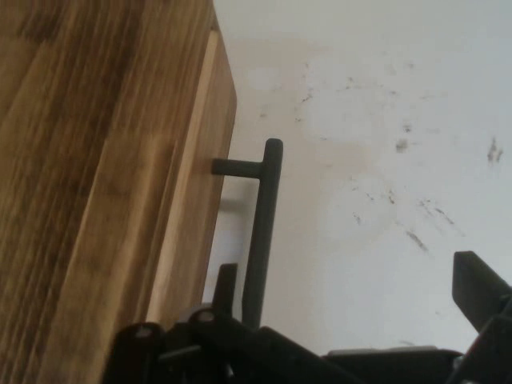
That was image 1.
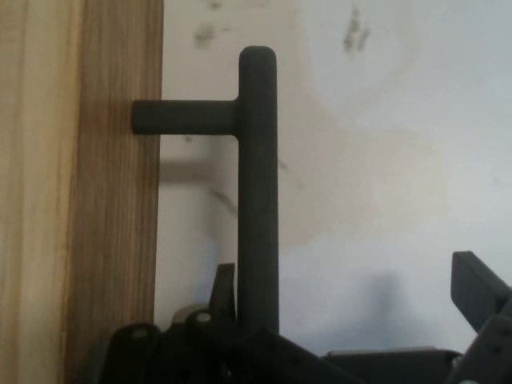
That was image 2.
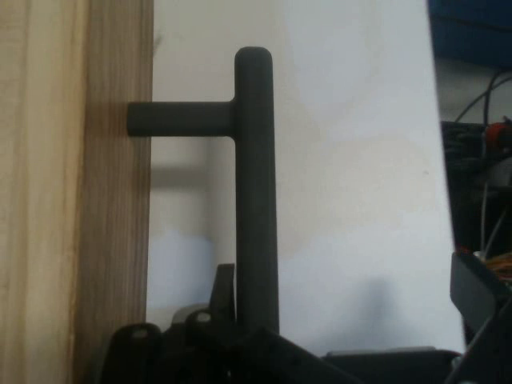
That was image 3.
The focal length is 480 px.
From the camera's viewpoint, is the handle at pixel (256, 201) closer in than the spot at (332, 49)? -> yes
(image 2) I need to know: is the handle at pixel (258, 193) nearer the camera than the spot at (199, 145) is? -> yes
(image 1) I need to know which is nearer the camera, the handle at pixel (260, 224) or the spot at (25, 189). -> the spot at (25, 189)
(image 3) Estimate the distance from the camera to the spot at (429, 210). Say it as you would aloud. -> two hundred fifty-eight millimetres
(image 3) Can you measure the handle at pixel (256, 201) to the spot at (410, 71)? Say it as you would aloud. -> one hundred sixty-five millimetres
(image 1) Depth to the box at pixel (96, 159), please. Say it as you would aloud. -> three hundred twenty-four millimetres
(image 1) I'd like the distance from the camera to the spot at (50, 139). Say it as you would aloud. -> three hundred thirty-two millimetres
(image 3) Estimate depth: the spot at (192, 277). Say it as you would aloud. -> two hundred forty-five millimetres
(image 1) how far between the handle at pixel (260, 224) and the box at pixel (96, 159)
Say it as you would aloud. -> one hundred twenty-seven millimetres
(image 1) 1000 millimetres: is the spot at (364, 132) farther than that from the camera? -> no
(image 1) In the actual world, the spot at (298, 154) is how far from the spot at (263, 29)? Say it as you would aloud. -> one hundred fifty-seven millimetres
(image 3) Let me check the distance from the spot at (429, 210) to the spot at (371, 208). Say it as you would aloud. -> thirty-one millimetres
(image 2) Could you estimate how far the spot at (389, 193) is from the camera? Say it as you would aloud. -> two hundred fifty millimetres
